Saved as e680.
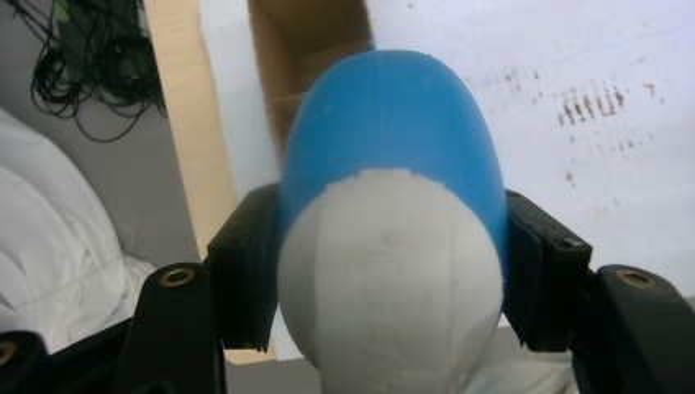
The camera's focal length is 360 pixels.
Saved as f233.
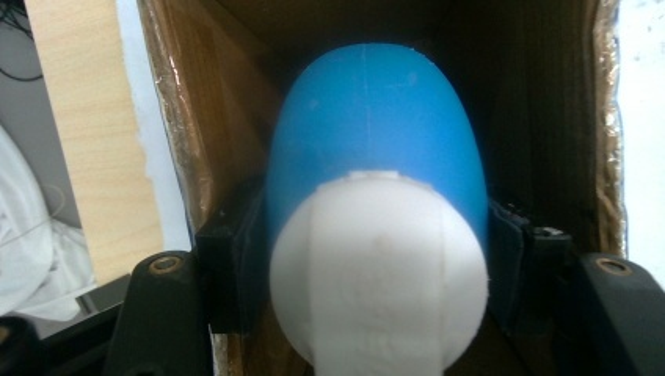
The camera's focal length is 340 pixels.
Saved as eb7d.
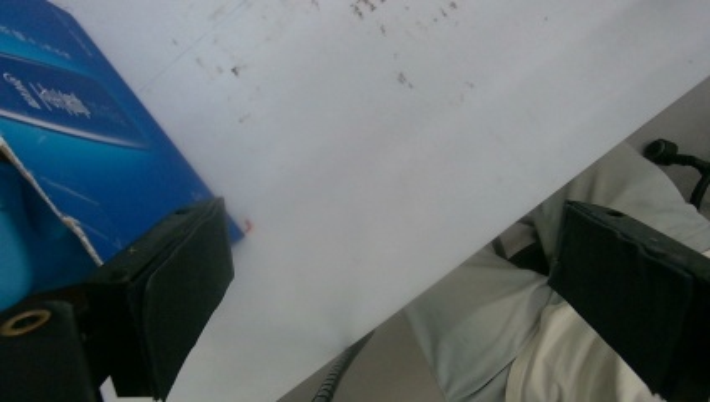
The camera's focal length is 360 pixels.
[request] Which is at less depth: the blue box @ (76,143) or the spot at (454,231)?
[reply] The blue box @ (76,143)
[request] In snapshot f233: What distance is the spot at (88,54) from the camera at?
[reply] About 27.1 cm
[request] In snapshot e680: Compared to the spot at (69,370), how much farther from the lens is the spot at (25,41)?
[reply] About 124.8 cm
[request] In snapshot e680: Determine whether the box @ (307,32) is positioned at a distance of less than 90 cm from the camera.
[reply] Yes
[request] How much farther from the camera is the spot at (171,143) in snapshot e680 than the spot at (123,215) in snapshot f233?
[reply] 94.2 cm
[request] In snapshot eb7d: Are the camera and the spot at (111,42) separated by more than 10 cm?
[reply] Yes
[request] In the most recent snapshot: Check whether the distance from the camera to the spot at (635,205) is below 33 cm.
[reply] No
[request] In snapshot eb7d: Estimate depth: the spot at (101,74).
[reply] About 28.3 cm
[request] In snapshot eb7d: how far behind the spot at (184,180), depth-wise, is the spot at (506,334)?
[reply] About 15.3 cm
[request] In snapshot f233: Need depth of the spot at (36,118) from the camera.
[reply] About 99.6 cm
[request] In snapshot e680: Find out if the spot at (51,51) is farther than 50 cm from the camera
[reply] Yes
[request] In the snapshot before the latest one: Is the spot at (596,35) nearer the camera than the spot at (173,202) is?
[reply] Yes
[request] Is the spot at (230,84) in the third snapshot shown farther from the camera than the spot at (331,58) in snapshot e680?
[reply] No
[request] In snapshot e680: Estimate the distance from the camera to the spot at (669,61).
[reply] About 39.7 cm
